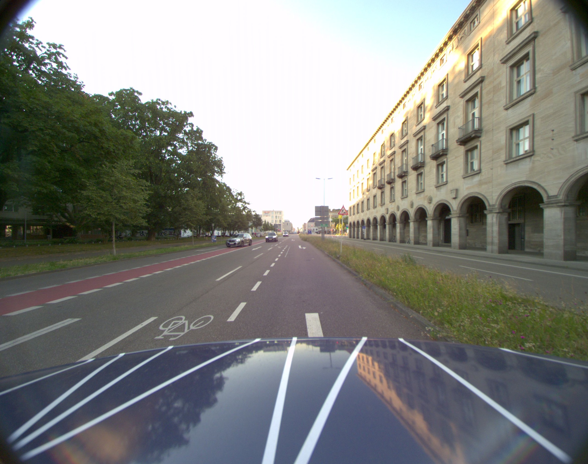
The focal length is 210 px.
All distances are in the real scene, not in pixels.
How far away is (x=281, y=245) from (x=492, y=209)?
19.5 metres

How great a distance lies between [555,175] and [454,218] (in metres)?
7.74

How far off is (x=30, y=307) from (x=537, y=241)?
27.0m

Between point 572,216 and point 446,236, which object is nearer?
point 572,216

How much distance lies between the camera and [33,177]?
1167 cm

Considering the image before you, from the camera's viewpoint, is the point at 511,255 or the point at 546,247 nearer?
the point at 546,247

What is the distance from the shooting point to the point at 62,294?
610cm

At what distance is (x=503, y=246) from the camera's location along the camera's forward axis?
49.4 ft

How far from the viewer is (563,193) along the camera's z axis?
11345 mm

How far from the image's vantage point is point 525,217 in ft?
54.0

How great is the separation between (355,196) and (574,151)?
42254 millimetres

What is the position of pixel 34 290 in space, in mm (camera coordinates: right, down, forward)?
(-8454, 1820, 6690)

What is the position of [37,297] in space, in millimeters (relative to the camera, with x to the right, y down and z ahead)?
(-7306, 1791, 5863)

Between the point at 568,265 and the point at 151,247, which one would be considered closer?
the point at 568,265

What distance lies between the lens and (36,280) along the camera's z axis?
827cm

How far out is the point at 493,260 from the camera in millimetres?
13241

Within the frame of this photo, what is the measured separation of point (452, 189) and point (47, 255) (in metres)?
32.8

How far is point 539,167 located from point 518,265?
20.5 feet

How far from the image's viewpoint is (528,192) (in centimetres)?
1616

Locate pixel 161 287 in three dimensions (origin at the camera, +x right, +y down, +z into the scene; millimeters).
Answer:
(-4327, 1720, 6689)

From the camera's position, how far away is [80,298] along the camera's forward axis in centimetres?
569

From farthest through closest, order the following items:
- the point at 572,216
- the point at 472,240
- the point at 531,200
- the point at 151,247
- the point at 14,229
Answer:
the point at 14,229 > the point at 151,247 > the point at 472,240 > the point at 531,200 > the point at 572,216

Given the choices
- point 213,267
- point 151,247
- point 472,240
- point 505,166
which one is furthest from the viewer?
point 151,247
